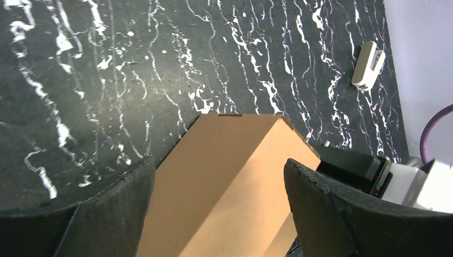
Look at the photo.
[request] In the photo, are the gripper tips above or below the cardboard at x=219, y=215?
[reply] above
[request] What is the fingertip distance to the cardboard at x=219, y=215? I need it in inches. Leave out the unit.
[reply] 1.9
